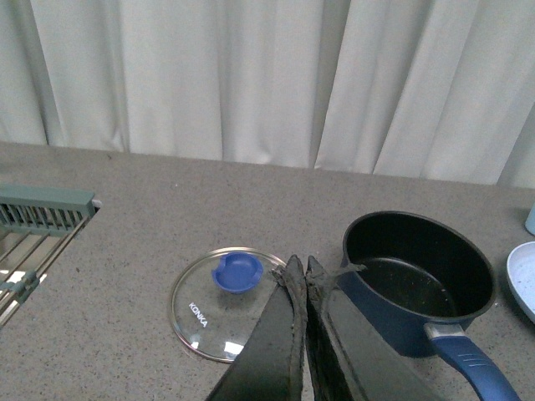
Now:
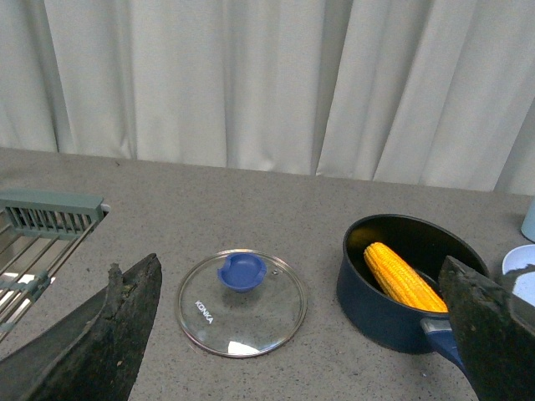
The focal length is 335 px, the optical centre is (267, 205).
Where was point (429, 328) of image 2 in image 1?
[433, 333]
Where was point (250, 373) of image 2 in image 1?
hidden
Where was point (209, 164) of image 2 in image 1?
[204, 157]
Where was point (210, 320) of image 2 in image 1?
[204, 323]
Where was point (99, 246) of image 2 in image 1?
[89, 245]
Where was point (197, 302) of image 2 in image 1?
[191, 304]
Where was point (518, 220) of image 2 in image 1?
[522, 215]
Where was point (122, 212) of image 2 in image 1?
[114, 208]
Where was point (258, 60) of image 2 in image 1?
[254, 48]
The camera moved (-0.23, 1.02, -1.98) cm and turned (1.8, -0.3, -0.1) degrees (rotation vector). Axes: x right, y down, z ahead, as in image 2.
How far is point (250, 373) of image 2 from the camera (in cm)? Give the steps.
Match in image 1: hidden, so can't triangulate
Depth by eye ≈ 35.7 cm
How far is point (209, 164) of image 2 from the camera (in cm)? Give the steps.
Match in image 1: (204, 157)
Lens distortion: small
With the camera's turn undone = (204, 157) rotated by (-1.8, 0.3, 0.1) degrees = (206, 168)
Disparity in y = 168 − 164 = 4 px, too small to triangulate
Depth by eye ≈ 74.1 cm
